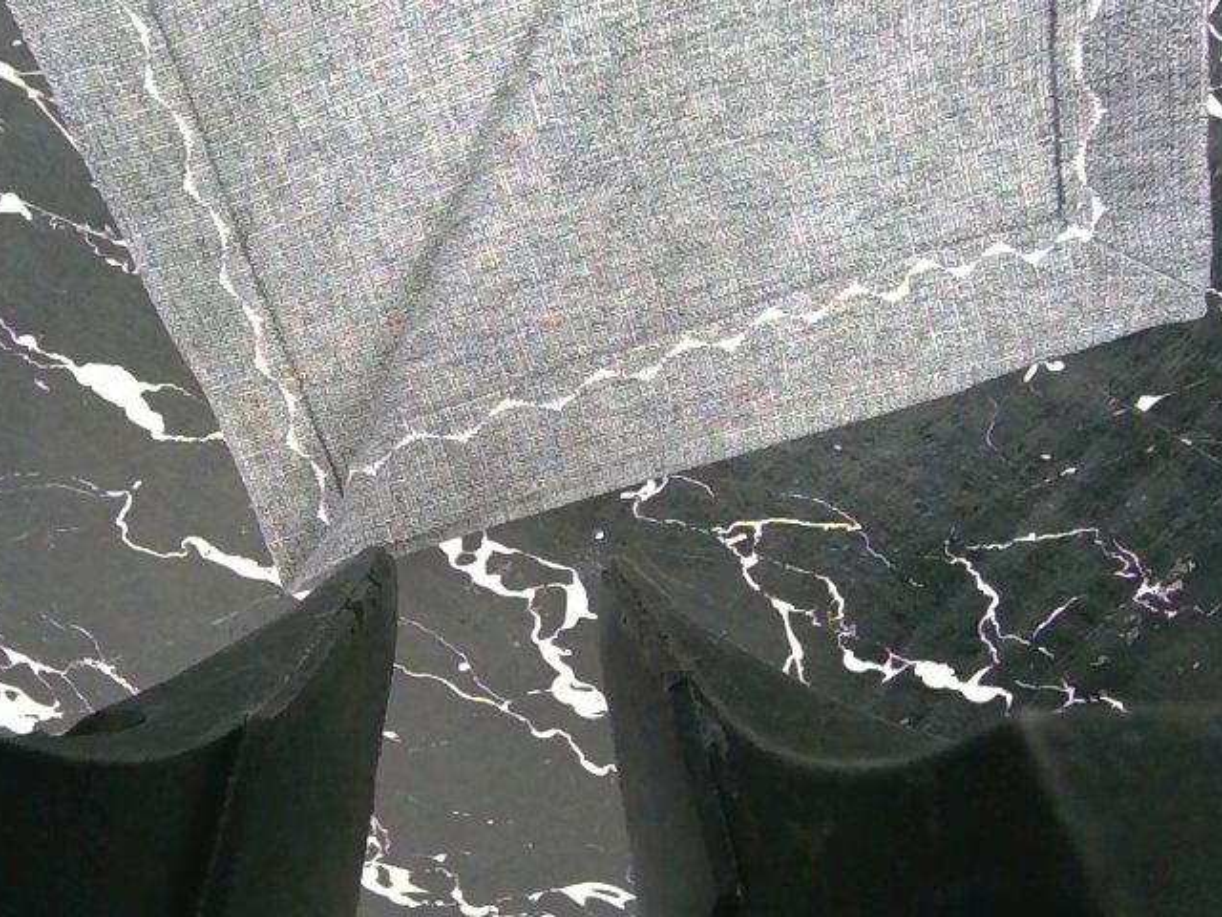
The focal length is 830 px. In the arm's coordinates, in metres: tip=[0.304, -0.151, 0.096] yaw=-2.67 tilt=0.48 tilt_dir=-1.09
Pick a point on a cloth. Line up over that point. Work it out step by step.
Cloth: at (564, 247)
Spot straight below the gripper: (498, 428)
Gap right in the picture ~ 0.016 m
Gap up in the picture ~ 0.045 m
Picture right, in the arm's axes = (cos(yaw), sin(yaw)) = (cos(-2.67), sin(-2.67)) = (-0.891, -0.454)
Picture up, in the arm's axes = (-sin(yaw), cos(yaw)) = (0.454, -0.891)
Move = gap right * picture right + gap up * picture up = 0.016 * (-0.891, -0.454) + 0.045 * (0.454, -0.891) = (0.006, -0.047) m
Target = tip + move = (0.304, -0.151) + (0.006, -0.047) = (0.310, -0.198) m
Length of the move = sqrt(0.006**2 + (-0.047)**2) = 0.047 m
Lined up before the move (within 0.02 m)? 0.047 >= 0.02, so no
